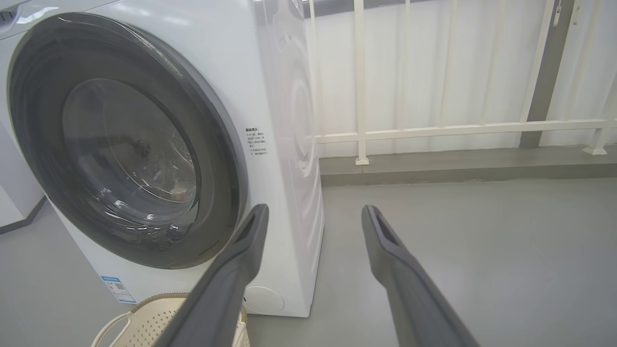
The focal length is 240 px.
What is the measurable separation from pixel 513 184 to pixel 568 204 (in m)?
0.22

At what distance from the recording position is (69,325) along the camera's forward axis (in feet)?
2.24

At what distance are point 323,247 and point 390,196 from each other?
475 mm

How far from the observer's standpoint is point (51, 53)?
1.134 ft

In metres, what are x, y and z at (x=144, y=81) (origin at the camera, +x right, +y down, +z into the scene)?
(-0.243, -0.169, 0.353)

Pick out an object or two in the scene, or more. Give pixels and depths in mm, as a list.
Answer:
- white railing (359,82): 1184 mm

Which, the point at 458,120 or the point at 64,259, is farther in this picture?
the point at 458,120

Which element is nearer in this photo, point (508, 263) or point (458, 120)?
point (508, 263)

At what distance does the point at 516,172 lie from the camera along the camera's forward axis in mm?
1087

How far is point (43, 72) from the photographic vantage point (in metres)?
0.37

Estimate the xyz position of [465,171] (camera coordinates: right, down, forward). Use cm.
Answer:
(77.7, -10.5, 112.9)

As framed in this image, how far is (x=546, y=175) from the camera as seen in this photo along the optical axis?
1.07 meters

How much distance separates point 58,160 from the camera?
473 mm

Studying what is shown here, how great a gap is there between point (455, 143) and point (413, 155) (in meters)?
0.24

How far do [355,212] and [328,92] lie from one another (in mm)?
678

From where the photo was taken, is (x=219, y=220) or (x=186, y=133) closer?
(x=186, y=133)

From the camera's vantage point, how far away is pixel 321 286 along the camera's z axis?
70.7cm

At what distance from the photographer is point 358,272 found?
73.5cm
